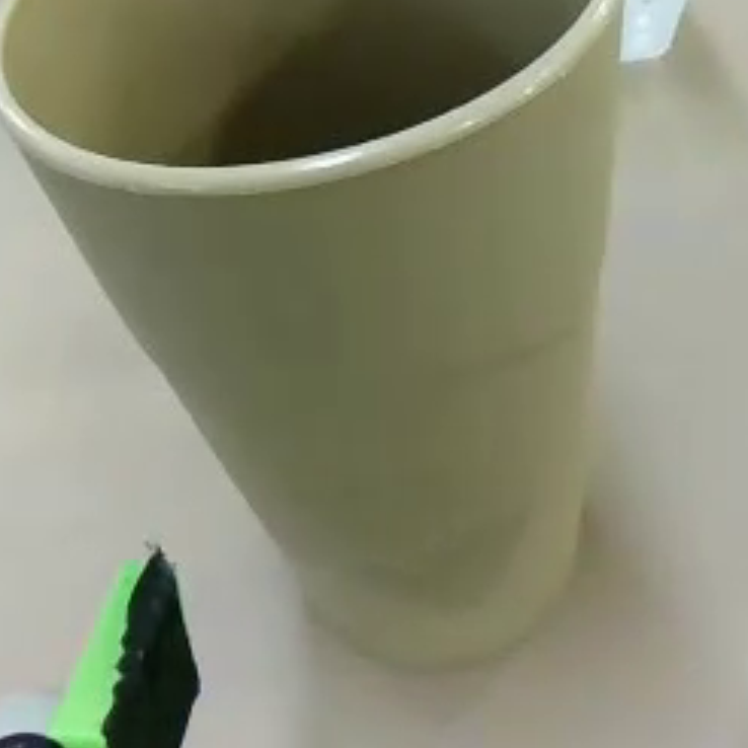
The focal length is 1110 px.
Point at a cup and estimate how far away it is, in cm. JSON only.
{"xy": [329, 238], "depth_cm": 12.3}
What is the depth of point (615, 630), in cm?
23.8
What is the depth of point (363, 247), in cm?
12.5
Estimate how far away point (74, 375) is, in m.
0.302
